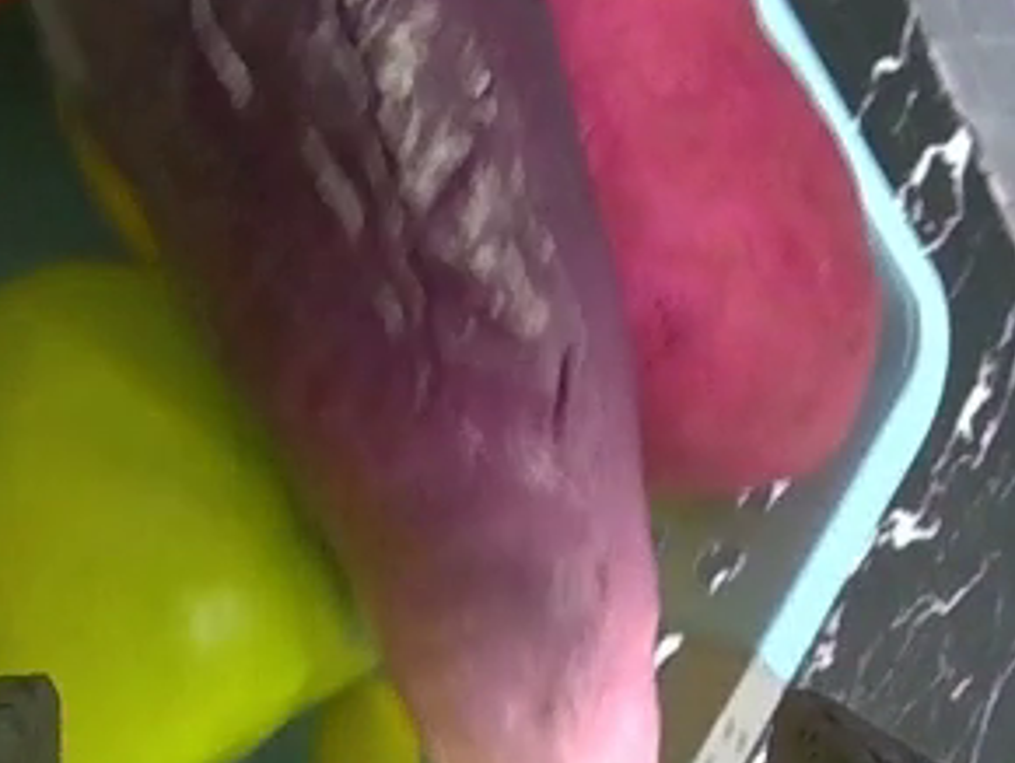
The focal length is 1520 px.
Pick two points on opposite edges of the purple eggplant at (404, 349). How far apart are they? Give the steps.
Actual span: about 3.9 cm
Opposite edges: (262, 415), (612, 254)
Apparent span = sqrt((612 - 262)^2 + (415 - 254)^2) = 385 px
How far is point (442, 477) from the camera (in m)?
0.15
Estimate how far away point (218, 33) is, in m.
0.13
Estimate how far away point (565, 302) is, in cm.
14.8
